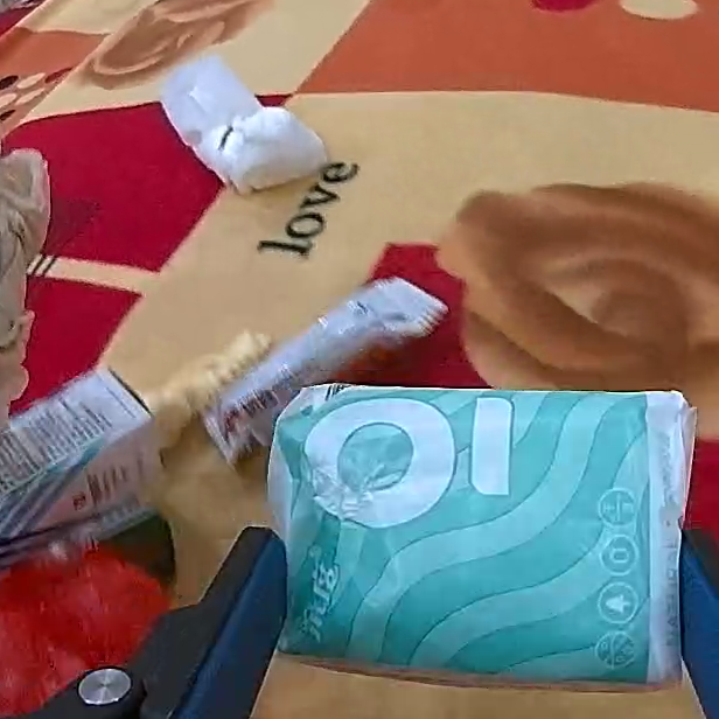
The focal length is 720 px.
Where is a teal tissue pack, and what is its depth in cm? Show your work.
Position in the image: (483, 524)
Opposite edges: (277, 533), (680, 542)
Apparent span = √((680 - 277)² + (542 - 533)²) = 403 px
True span ≈ 6.1 cm
Distance = focal length × true span / apparent span = 720 × 6.1 / 403 = 10.9 cm
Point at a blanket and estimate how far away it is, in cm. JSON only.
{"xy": [692, 91], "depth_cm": 28.2}
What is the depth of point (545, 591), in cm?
9.9
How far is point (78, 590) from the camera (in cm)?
14.4
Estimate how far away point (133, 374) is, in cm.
25.6
